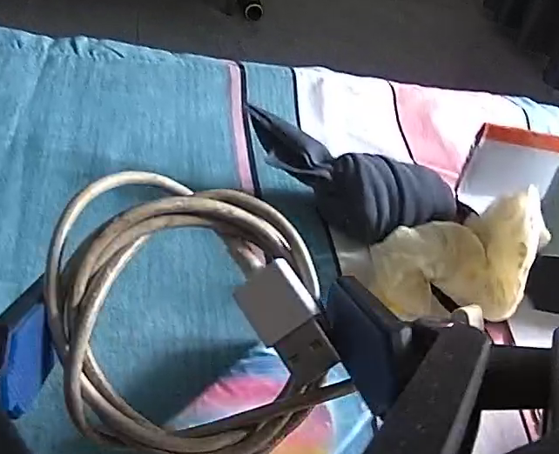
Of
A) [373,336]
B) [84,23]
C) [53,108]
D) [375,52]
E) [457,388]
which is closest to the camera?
[457,388]

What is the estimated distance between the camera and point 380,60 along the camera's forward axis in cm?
128.9

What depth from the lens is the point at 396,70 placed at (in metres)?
1.281

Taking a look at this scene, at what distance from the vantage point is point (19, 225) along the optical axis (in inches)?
11.25

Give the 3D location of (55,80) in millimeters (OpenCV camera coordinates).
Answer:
(-135, -87, 368)

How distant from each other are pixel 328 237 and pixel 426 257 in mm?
65

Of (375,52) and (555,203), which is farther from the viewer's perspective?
(375,52)

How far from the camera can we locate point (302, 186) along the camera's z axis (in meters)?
0.352

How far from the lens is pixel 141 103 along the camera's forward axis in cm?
37.2

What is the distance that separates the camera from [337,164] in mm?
319

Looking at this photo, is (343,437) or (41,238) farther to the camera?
(41,238)

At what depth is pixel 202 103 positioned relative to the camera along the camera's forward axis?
0.382m

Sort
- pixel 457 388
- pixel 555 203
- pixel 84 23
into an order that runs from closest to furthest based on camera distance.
1. pixel 457 388
2. pixel 555 203
3. pixel 84 23

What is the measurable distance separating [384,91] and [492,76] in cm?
104.3

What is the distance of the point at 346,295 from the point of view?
13.0 cm

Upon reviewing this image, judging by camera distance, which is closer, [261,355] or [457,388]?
[457,388]

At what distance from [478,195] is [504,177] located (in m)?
0.018

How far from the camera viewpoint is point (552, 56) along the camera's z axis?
1.351 meters

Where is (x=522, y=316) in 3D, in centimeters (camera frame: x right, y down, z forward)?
(12.1, 4.6, 30.6)

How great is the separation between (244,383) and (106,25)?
1072mm

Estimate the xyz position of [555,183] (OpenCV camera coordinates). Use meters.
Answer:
(0.145, -0.019, 0.320)

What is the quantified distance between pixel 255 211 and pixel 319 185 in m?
0.176

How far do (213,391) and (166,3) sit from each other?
1.183 m
